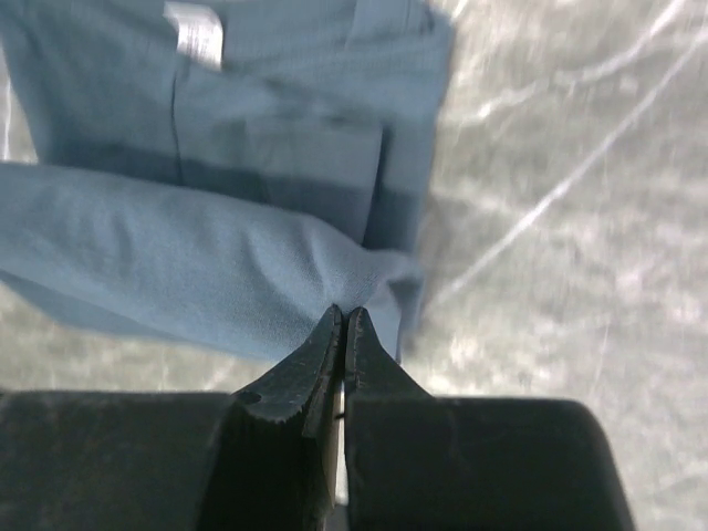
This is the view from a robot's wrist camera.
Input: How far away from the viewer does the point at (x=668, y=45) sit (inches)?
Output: It's roughly 7.6 inches from the lens.
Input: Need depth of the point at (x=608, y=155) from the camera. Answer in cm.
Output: I'd say 21.8 centimetres.
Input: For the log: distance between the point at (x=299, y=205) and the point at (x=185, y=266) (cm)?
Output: 9.9 centimetres
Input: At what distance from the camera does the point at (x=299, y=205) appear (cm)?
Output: The camera is 24.5 centimetres from the point at (x=299, y=205).
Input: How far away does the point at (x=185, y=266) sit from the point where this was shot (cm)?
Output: Approximately 15.6 centimetres.
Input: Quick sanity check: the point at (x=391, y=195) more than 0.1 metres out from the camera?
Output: Yes.
